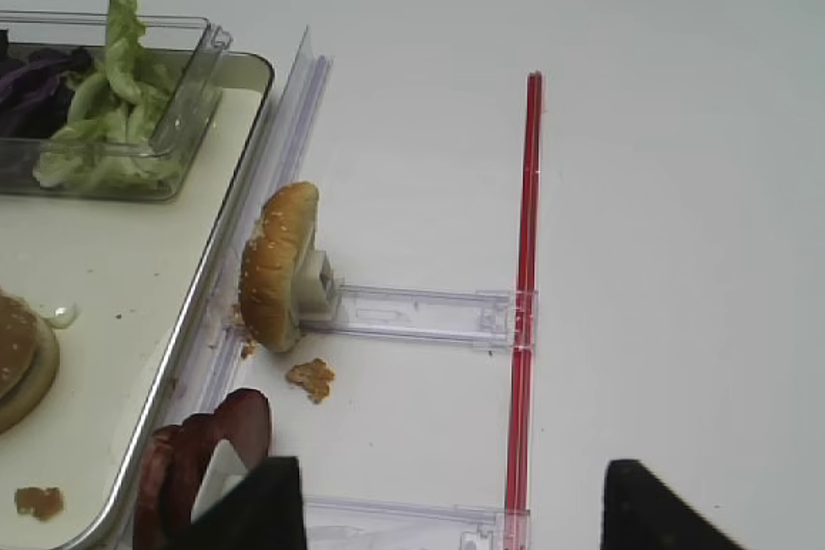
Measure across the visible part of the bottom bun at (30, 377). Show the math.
Real span ≈ 5.7 cm
Opposite edges: (5, 430), (53, 332)
Span in pixels = sqrt((53 - 5)^2 + (430 - 332)^2) = 109 px
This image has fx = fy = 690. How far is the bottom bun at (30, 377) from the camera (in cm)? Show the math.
Depth = focal length * real span / span in pixels = 690 * 5.7 / 109 = 36.1 cm
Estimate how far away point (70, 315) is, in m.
0.401
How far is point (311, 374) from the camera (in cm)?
38.0
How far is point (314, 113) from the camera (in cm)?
50.3
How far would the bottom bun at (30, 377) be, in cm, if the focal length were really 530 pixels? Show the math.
Depth = focal length * real span / span in pixels = 530 * 5.7 / 109 = 27.7 cm
